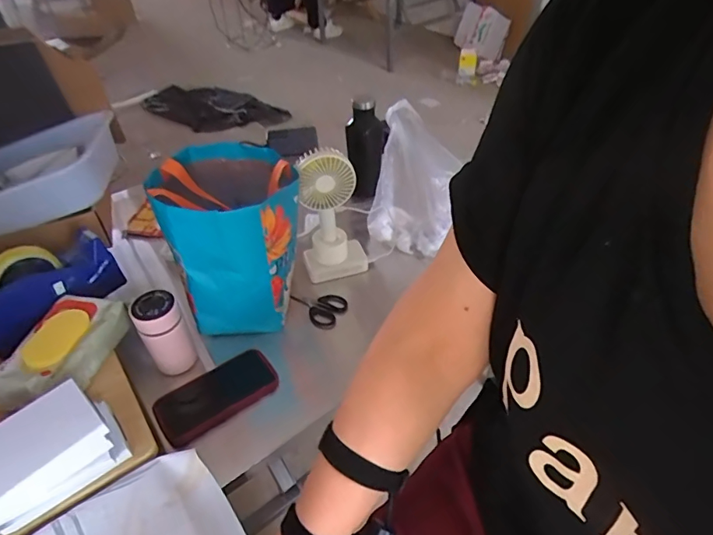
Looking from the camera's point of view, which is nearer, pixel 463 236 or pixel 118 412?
pixel 463 236

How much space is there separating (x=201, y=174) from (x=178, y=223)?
0.570 ft

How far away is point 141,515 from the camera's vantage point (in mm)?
527

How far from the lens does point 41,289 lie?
70.8cm

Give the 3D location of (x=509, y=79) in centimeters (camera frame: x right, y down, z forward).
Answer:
(9.4, -11.5, 28.5)

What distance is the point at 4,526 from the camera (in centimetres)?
50.4

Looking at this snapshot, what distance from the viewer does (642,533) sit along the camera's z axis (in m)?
0.234

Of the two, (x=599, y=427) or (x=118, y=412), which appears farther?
(x=118, y=412)

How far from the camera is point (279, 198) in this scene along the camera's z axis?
67.4cm

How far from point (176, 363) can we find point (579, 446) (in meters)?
0.624

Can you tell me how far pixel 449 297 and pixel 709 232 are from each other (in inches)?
7.48

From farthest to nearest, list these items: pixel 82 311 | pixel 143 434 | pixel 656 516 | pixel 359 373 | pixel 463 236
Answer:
1. pixel 82 311
2. pixel 143 434
3. pixel 359 373
4. pixel 463 236
5. pixel 656 516

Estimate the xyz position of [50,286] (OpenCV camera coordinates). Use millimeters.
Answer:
(-468, 29, 713)

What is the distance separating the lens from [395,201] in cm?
94.3

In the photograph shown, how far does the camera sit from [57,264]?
28.51 inches

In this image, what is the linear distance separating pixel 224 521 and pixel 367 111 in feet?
2.548

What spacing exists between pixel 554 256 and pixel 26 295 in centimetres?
75.1

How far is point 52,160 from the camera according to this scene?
928 mm

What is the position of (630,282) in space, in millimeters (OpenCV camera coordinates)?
(126, 7, 214)

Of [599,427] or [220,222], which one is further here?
[220,222]

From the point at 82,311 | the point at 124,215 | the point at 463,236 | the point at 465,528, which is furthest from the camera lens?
the point at 124,215

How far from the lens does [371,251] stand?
36.52 inches

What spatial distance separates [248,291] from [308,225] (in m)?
0.312
